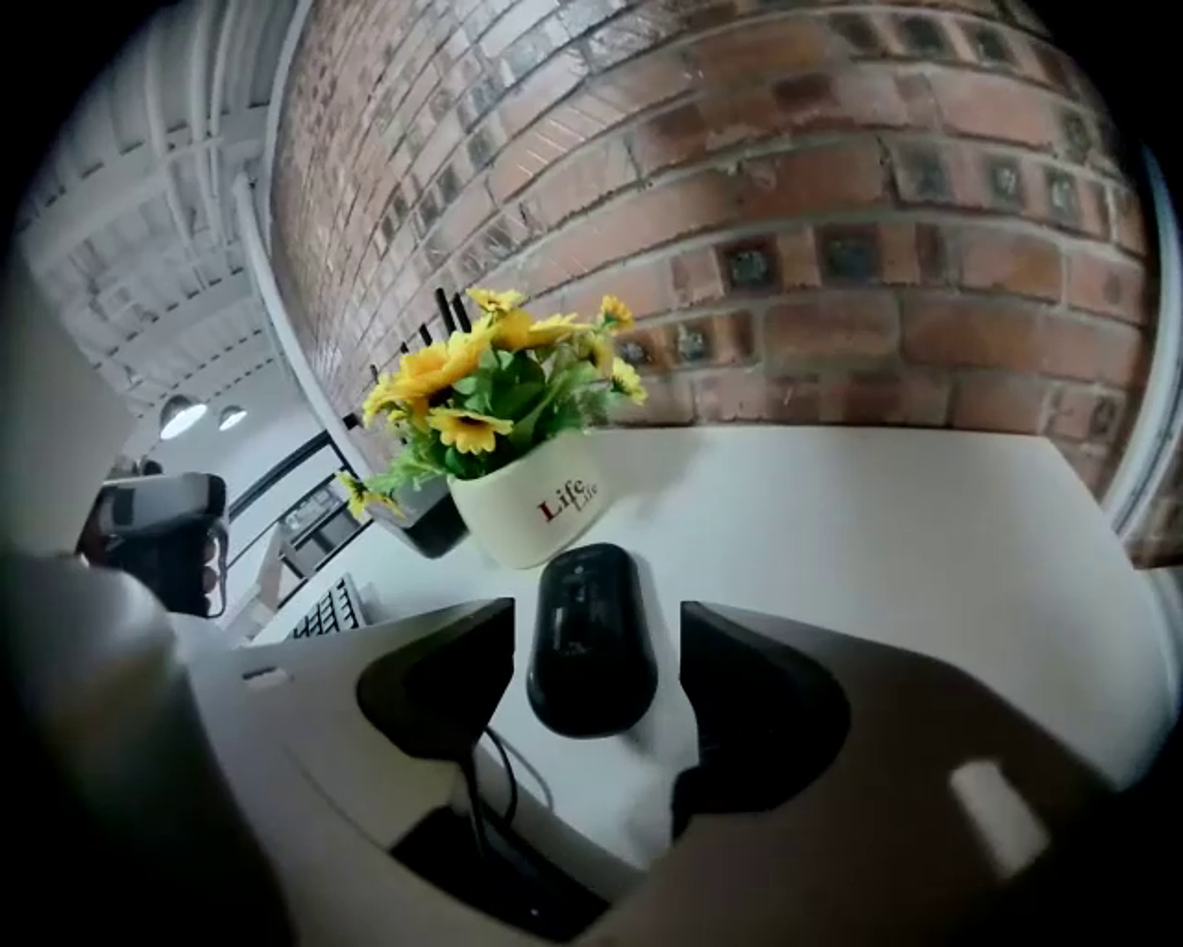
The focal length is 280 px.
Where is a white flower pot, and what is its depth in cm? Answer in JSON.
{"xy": [536, 505], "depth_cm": 18.4}
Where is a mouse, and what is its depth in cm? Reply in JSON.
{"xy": [592, 648], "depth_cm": 10.8}
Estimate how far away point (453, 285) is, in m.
0.354
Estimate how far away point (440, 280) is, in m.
0.360
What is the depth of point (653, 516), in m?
0.201
